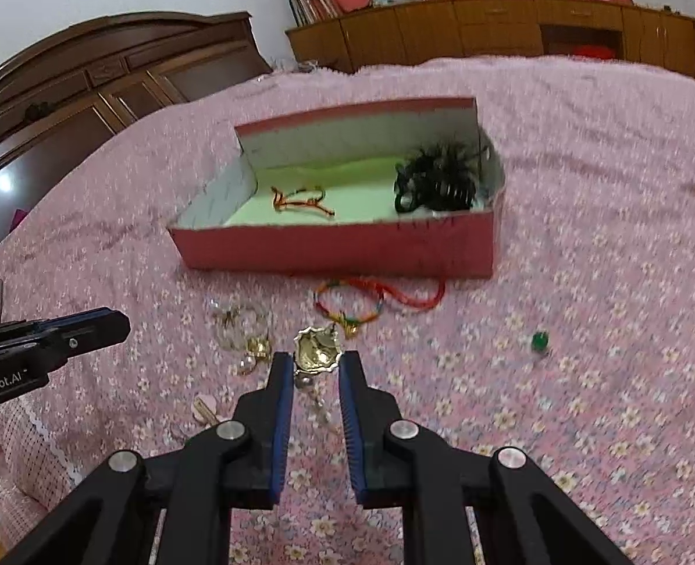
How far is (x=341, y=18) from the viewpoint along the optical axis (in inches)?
72.66

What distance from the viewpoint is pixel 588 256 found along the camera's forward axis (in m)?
0.21

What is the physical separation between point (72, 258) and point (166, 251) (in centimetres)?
21.0

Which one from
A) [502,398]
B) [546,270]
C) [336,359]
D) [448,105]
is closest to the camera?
[336,359]

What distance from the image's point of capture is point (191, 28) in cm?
124.5

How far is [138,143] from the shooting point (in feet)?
2.29

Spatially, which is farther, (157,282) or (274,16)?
(274,16)

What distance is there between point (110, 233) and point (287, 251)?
1.178 feet

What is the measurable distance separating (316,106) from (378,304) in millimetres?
533

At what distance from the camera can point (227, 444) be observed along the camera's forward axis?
6.9 cm

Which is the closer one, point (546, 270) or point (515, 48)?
point (546, 270)

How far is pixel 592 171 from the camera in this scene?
0.28 meters

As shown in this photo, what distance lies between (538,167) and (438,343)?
0.778 ft

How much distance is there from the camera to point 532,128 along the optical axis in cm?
37.4

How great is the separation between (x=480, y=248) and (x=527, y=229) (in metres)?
0.07

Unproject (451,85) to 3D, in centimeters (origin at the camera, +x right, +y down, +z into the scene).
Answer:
(19.1, -34.4, 54.4)

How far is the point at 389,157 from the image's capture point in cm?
35.5

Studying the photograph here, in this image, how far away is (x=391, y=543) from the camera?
0.395ft

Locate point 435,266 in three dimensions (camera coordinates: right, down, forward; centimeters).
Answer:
(6.0, -1.1, 23.6)

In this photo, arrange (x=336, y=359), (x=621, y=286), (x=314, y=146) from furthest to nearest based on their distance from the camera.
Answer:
(x=314, y=146)
(x=621, y=286)
(x=336, y=359)

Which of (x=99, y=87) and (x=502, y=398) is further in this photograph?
(x=99, y=87)

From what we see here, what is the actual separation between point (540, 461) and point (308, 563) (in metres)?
0.11

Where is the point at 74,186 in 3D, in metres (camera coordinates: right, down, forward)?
(-0.585, -0.207, 0.586)
